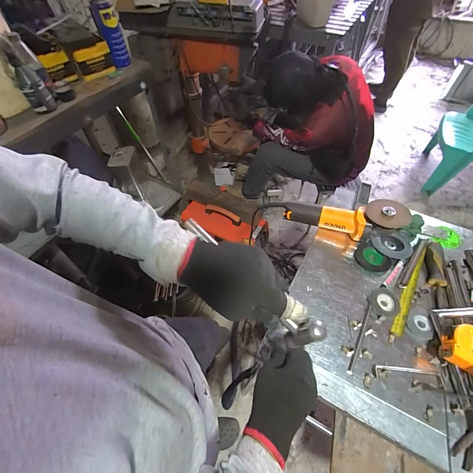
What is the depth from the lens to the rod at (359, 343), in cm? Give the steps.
Opposite edges: (370, 304), (349, 374)
Actual size parallel to the image plane ≈ 15.1 cm
Apparent size = sqrt((370 - 349)^2 + (374 - 304)^2) = 73 px
Focal length ≈ 260 px
Depth = focal length * actual size / apparent size = 260 * 15.1 / 73 = 53.8 cm
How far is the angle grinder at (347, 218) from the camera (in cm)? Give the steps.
Opposite edges: (284, 218), (411, 216)
Actual size parallel to the image plane ≈ 32.6 cm
Apparent size = sqrt((411 - 284)^2 + (218 - 216)^2) = 127 px
Depth = focal length * actual size / apparent size = 260 * 32.6 / 127 = 66.7 cm
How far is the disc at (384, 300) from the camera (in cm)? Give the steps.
Opposite edges: (369, 301), (398, 301)
Actual size parallel to the image plane ≈ 6.6 cm
Apparent size = 398 - 369 = 29 px
Depth = focal length * actual size / apparent size = 260 * 6.6 / 29 = 59.2 cm
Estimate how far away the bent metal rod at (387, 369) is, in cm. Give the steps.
Opposite edges: (371, 369), (443, 379)
Actual size parallel to the image plane ≈ 13.6 cm
Apparent size = sqrt((443 - 371)^2 + (379 - 369)^2) = 73 px
Depth = focal length * actual size / apparent size = 260 * 13.6 / 73 = 48.4 cm
